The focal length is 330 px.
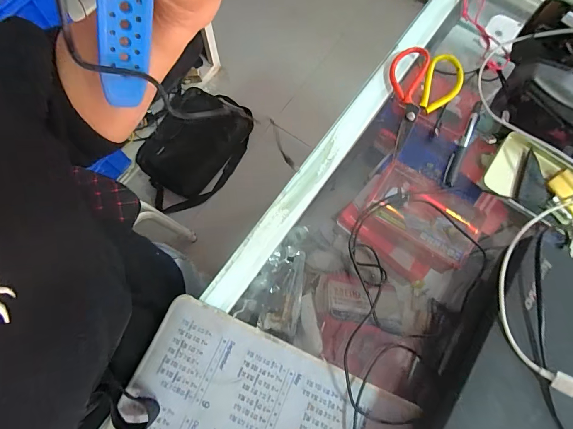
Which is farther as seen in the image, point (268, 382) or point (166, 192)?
point (166, 192)

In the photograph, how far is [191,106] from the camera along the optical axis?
139.8 centimetres

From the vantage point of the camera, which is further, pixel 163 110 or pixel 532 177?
pixel 163 110

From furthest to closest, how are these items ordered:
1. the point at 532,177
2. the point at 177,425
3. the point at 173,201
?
the point at 173,201, the point at 532,177, the point at 177,425

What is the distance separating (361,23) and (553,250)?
69.28 inches

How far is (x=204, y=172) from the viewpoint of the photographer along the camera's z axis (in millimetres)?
1337

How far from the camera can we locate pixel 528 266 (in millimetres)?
326

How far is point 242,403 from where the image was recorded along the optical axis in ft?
1.110

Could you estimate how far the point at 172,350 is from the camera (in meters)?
0.350

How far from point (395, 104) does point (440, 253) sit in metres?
0.280

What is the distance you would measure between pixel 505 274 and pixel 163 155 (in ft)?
4.152

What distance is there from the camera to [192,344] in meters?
0.352

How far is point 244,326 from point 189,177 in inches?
41.63

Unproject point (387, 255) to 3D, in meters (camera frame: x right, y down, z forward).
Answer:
(0.157, 0.064, 0.514)

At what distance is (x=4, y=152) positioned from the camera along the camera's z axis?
333 millimetres

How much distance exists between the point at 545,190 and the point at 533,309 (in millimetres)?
180

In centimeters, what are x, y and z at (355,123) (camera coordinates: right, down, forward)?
(9.4, -12.3, 44.8)

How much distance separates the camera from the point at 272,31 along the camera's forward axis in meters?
1.931

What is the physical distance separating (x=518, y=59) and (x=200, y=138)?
1142mm

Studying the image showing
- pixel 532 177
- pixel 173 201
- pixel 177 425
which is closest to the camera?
pixel 177 425

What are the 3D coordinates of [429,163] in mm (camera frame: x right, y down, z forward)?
(244, -87, 566)

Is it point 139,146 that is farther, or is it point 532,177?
point 139,146

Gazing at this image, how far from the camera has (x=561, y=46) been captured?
428 millimetres
